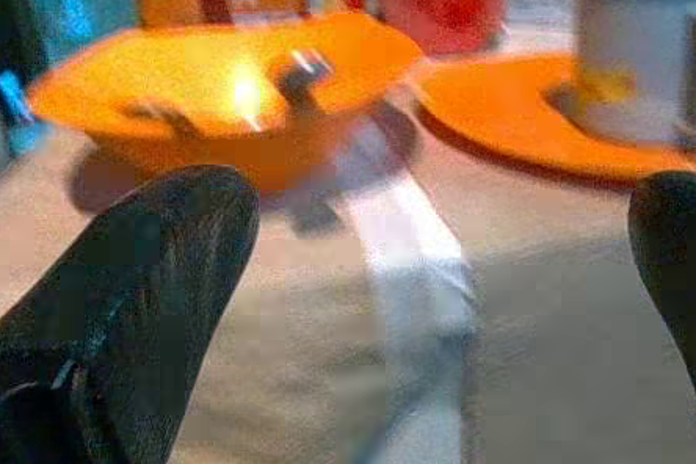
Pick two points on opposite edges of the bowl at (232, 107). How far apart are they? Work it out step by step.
Physical size ≈ 12.7 cm
Opposite edges: (56, 123), (381, 95)
Apparent size = √((381 - 56)² + (123 - 95)²) = 326 px
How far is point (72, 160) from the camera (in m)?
0.347
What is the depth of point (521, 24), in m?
0.636
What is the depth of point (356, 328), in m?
0.246
